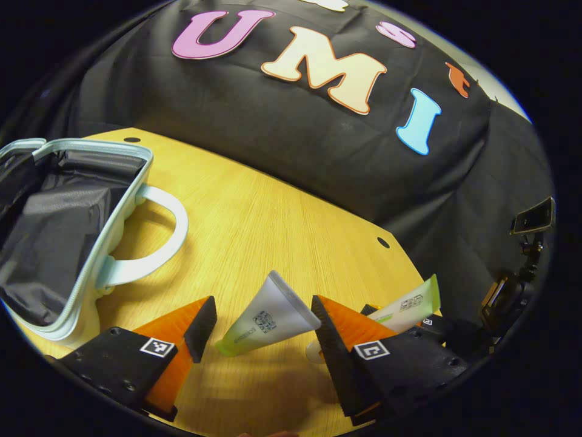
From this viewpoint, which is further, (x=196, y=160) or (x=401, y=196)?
(x=401, y=196)

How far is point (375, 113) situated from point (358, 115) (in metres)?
0.059

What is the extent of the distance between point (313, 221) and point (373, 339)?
369 mm

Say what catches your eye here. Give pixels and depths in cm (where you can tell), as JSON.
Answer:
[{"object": "green-tipped tube", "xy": [410, 306]}, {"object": "suitcase", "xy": [62, 230]}, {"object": "table", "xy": [256, 218], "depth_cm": 33.5}, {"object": "grey tube", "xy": [268, 318]}]

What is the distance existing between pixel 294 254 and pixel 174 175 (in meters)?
0.290

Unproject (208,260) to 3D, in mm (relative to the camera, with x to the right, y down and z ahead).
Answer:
(-95, 56, 206)

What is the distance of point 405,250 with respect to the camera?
738mm

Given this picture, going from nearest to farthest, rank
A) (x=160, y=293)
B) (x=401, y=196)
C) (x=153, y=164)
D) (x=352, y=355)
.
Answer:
(x=352, y=355)
(x=160, y=293)
(x=153, y=164)
(x=401, y=196)

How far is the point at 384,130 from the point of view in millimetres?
488

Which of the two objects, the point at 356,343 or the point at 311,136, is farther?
the point at 311,136

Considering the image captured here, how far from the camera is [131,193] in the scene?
140mm

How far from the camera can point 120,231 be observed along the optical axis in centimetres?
13.6

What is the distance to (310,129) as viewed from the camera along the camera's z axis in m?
0.490

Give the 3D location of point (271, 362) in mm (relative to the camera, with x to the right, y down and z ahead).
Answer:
(-12, 150, 131)

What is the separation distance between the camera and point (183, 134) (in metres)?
0.483

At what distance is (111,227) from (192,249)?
115 millimetres

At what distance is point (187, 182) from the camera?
32.7 cm

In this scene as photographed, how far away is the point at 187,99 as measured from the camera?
0.414 metres
